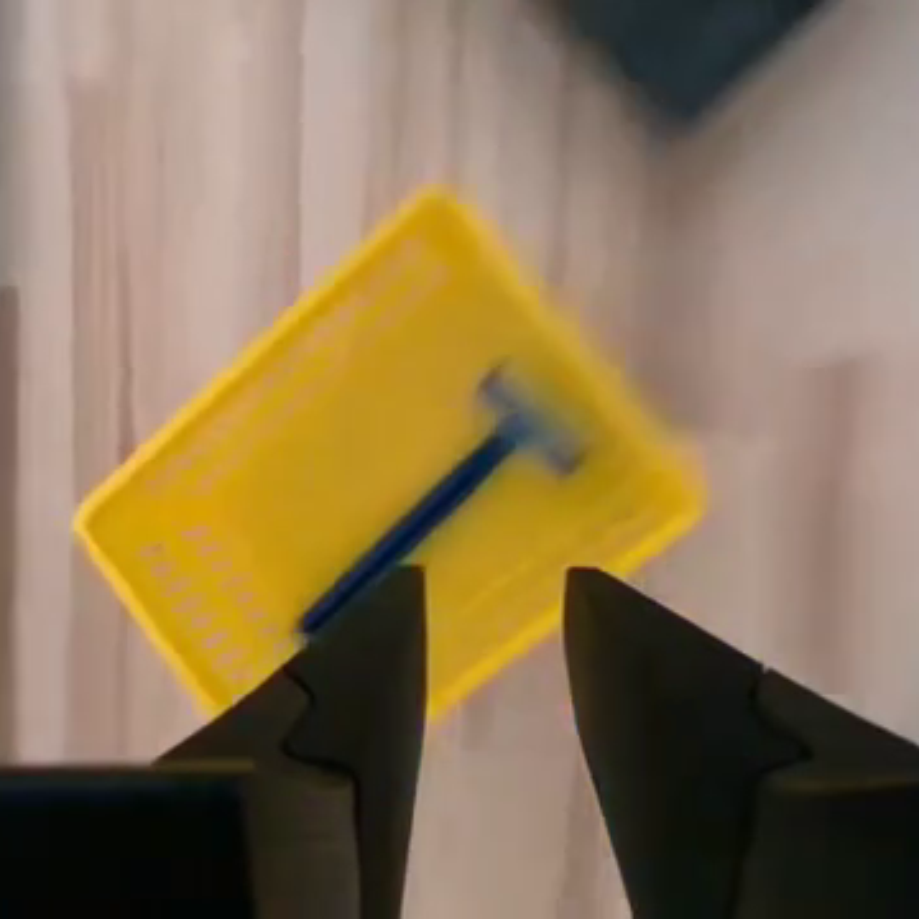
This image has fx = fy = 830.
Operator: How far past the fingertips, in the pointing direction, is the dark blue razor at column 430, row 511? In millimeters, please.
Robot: 159 mm.
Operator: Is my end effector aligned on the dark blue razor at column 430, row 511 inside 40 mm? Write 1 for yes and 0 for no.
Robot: 0
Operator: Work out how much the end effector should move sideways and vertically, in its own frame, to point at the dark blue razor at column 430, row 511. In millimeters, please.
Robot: Left: 8 mm; down: 53 mm.
